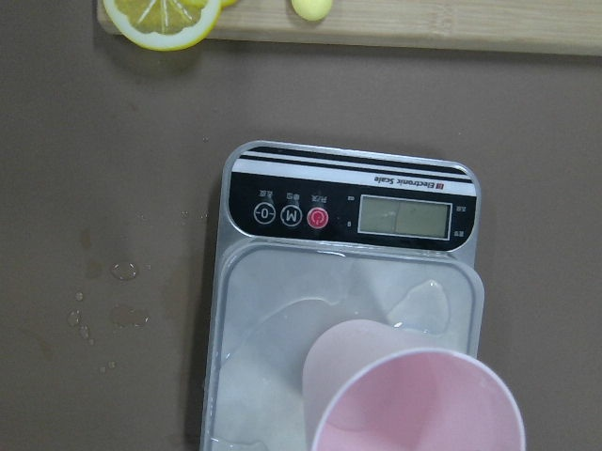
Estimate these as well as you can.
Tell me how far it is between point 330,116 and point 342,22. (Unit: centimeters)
Approximately 5.1 cm
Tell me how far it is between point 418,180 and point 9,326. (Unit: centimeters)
Approximately 24.1 cm
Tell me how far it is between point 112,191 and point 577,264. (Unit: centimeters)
Approximately 29.5 cm
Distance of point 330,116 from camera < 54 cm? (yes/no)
Yes
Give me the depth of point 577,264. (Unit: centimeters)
Approximately 28.9 cm
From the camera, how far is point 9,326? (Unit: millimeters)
Approximately 240 mm
